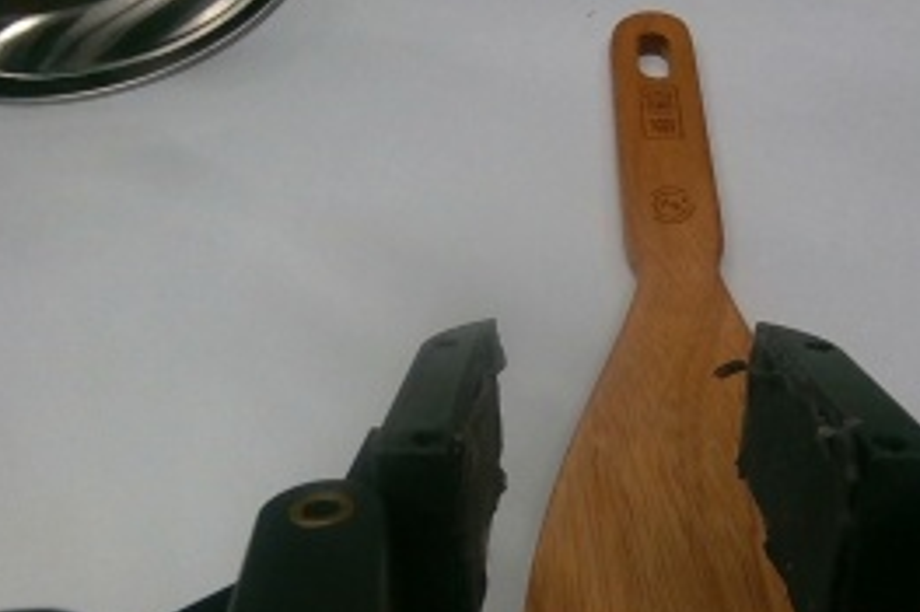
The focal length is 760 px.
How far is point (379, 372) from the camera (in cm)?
18.1
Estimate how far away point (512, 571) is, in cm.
15.7
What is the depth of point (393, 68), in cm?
23.1
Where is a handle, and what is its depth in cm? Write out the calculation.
Location: (669, 201)
Opposite edges: (620, 148), (707, 140)
Apparent size = sqrt((707 - 620)^2 + (148 - 140)^2) = 87 px
Real size: about 2.4 cm
Depth = focal length * real size / apparent size = 760 * 2.4 / 87 = 21.0 cm
